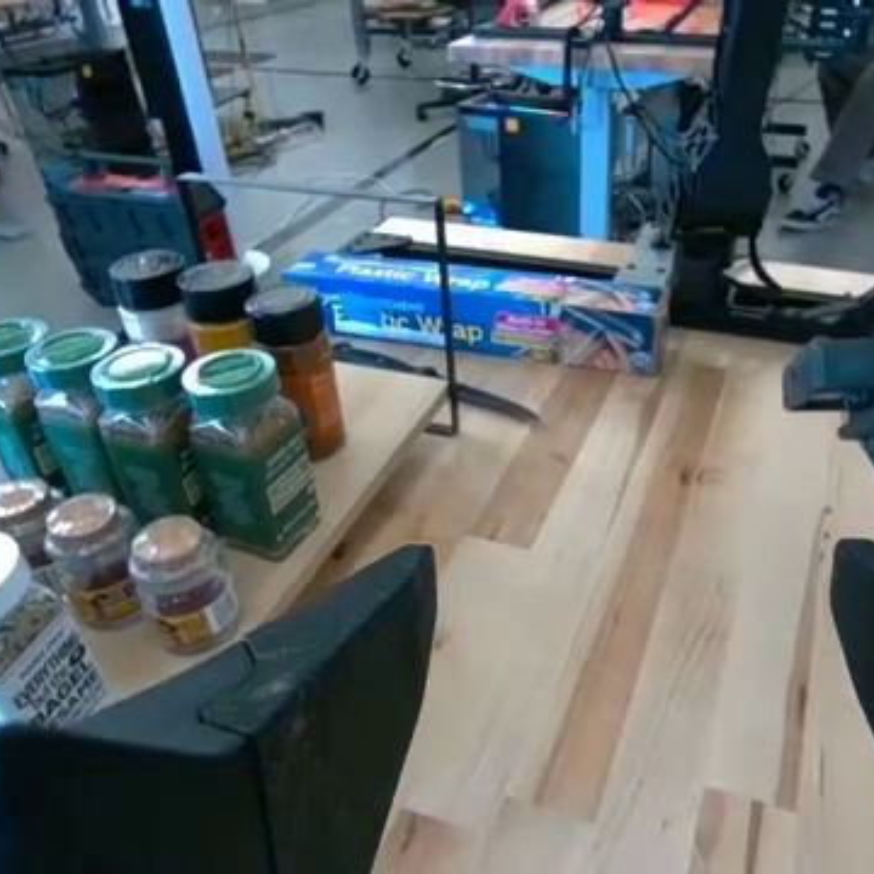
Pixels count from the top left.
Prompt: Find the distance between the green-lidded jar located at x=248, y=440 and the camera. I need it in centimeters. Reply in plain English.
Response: In this image, the depth of the green-lidded jar located at x=248, y=440 is roughly 38.5 centimeters.

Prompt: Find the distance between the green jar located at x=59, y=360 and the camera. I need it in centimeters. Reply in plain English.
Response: In this image, the depth of the green jar located at x=59, y=360 is roughly 39.5 centimeters.

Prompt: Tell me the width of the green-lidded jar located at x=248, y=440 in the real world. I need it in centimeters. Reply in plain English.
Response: To fit around the green-lidded jar located at x=248, y=440, the fingers should spread 5.2 centimeters.

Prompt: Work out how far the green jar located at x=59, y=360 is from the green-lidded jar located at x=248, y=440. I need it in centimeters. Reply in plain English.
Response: Going straight from the green jar located at x=59, y=360 to the green-lidded jar located at x=248, y=440 covers 10.9 centimeters.

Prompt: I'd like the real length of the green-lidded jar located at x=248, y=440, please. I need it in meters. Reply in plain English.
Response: Based on the photo, the length of the green-lidded jar located at x=248, y=440 is estimated at 0.114 meters.

